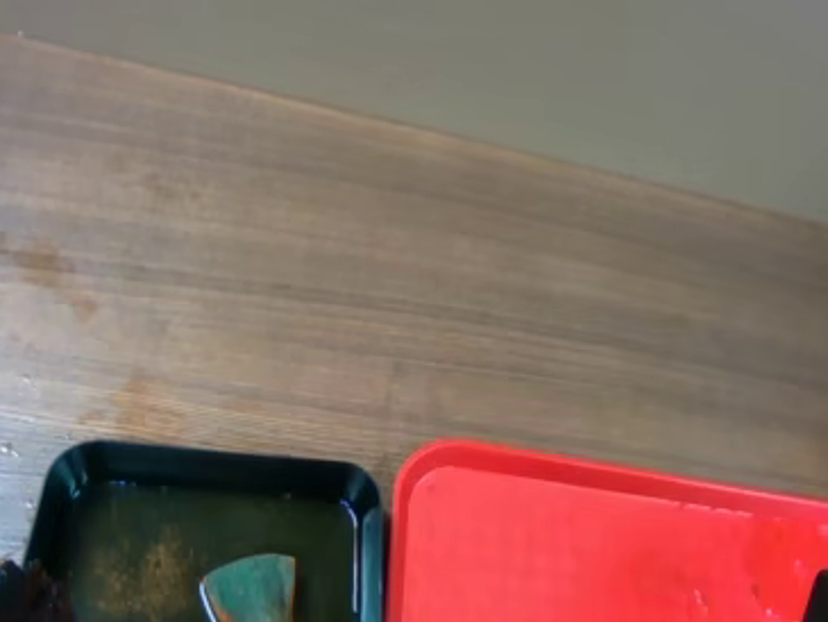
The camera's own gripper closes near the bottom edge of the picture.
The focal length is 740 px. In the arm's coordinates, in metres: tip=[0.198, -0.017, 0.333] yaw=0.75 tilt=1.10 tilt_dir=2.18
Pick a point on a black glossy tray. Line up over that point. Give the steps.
Black glossy tray: at (155, 511)
Where the gripper would land: below the image
Error right in the image ≈ -0.078 m
Error up in the image ≈ 0.149 m
Image right, in the arm's axes = (cos(yaw), sin(yaw)) = (cos(0.75), sin(0.75)) = (0.732, 0.682)
Image up, in the arm's axes = (-sin(yaw), cos(yaw)) = (-0.682, 0.732)
Move = error right × image right + error up × image up = -0.078 × (0.732, 0.682) + 0.149 × (-0.682, 0.732) = (-0.159, 0.056) m
Goal = tip + move = (0.198, -0.017) + (-0.159, 0.056) = (0.039, 0.039) m
Length of the move = √((-0.159)² + 0.056²) = 0.169 m
Lined up before the move (within 0.02 m)? 0.169 ≥ 0.02, so no
